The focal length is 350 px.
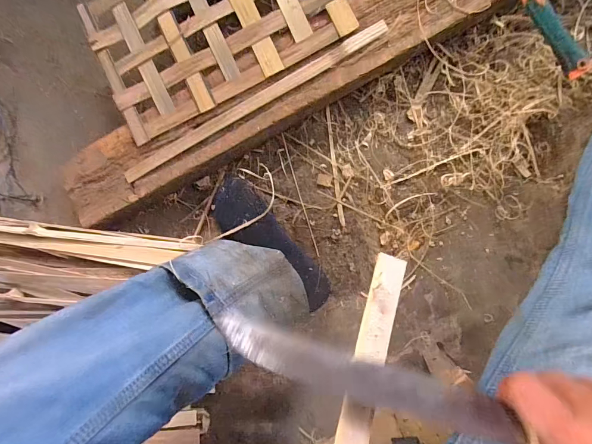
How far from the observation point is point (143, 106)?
49.8cm

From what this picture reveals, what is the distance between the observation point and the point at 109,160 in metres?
0.51

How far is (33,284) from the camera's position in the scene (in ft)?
1.73

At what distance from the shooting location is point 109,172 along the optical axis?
515 millimetres

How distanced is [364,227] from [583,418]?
344mm

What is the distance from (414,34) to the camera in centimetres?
45.3

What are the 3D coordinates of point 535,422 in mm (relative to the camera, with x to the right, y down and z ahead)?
(135, 114, 196)

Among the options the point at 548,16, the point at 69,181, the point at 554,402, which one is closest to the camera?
the point at 554,402

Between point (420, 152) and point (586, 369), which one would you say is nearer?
point (586, 369)

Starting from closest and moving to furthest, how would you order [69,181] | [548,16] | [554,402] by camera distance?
[554,402]
[548,16]
[69,181]

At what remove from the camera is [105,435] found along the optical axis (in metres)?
0.26

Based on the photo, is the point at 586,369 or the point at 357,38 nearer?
the point at 586,369

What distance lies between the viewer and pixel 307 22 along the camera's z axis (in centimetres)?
47.1

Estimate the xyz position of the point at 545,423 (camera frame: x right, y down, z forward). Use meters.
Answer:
(0.138, 0.112, 0.192)

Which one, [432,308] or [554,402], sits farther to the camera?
[432,308]

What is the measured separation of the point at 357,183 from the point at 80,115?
1.566 feet

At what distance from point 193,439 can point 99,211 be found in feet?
1.17

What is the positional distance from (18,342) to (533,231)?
591mm

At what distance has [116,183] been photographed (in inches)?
20.16

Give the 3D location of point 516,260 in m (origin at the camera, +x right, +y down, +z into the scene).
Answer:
(0.303, 0.054, 0.476)

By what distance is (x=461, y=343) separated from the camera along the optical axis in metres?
0.49

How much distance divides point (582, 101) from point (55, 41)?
824 mm

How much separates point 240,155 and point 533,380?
1.456 feet
